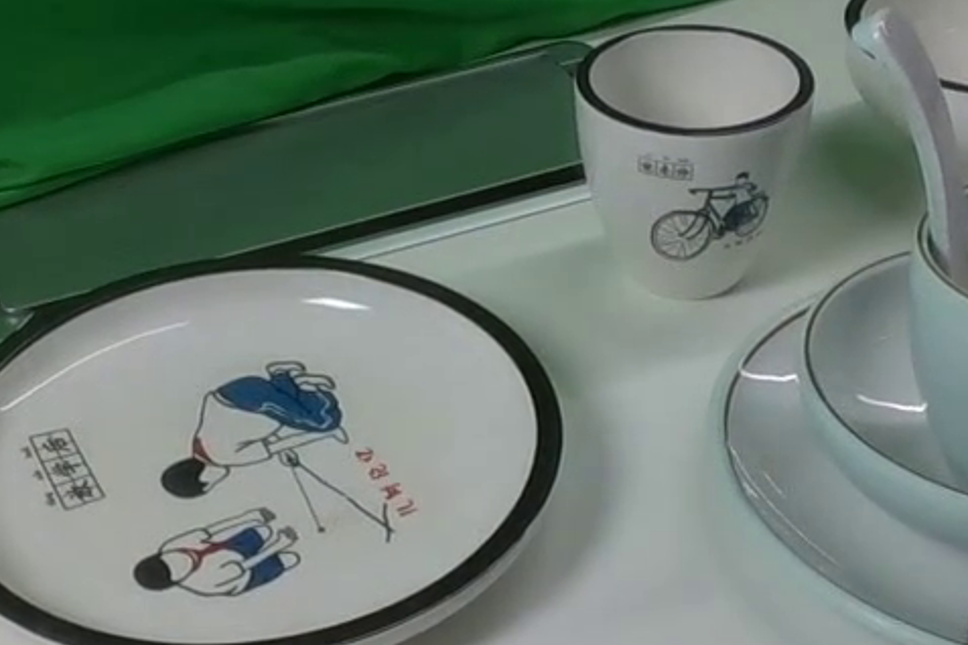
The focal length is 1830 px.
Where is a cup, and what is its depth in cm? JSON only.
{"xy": [690, 90], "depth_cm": 62.4}
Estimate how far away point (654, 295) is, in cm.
63.3
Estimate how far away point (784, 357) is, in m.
0.569
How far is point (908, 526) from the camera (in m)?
0.491
